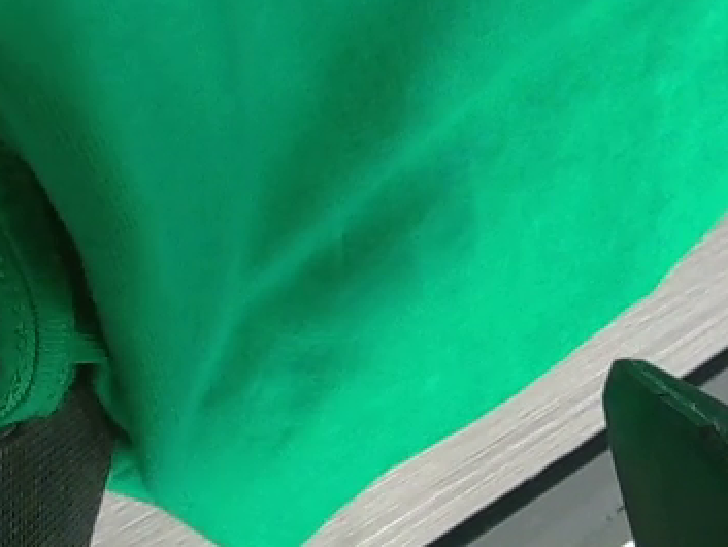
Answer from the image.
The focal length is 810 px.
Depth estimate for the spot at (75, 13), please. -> Approx. 86 mm
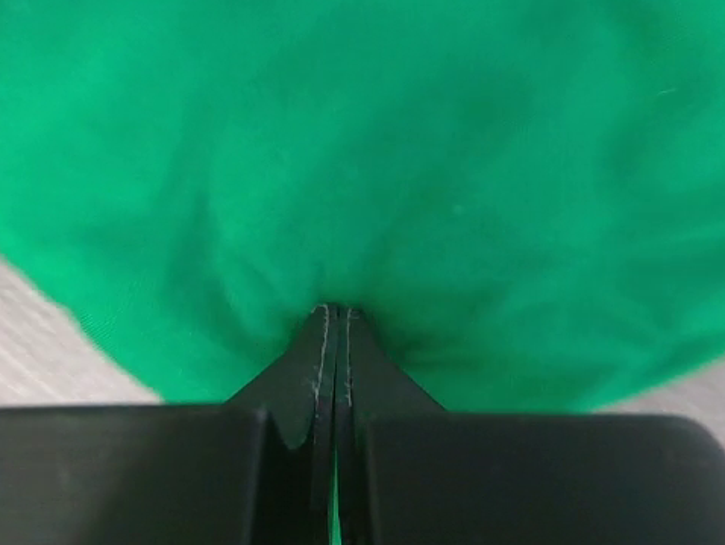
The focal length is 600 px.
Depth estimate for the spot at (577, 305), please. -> Approx. 149 mm
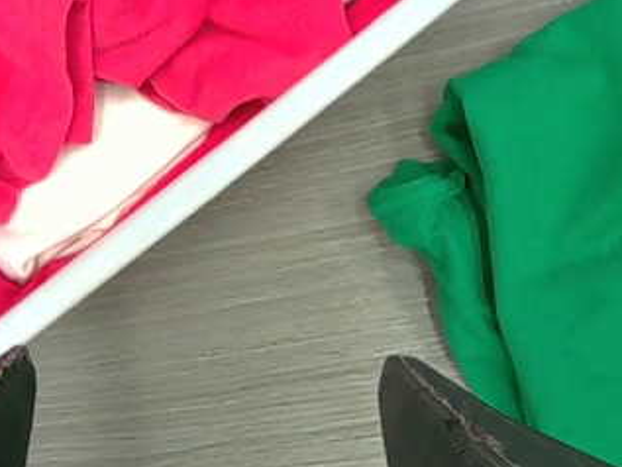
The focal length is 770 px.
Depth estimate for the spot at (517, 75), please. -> Approx. 339 mm
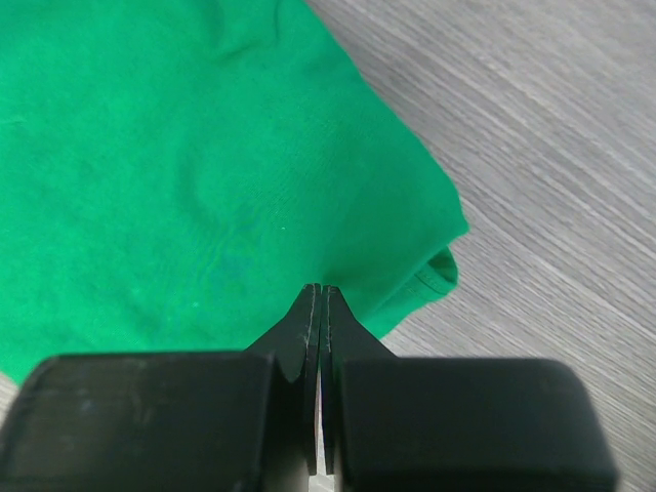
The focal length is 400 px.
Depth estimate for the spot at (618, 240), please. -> Approx. 198 mm
